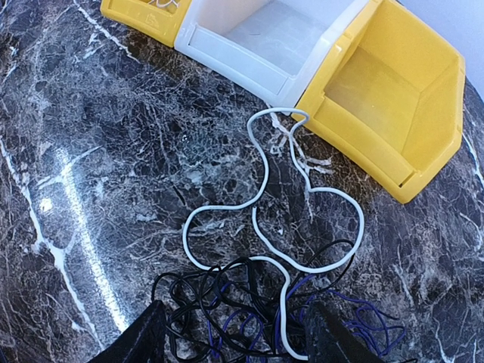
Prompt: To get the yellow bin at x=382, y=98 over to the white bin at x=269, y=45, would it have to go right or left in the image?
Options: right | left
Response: left

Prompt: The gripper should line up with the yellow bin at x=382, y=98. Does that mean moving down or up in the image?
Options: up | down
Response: up

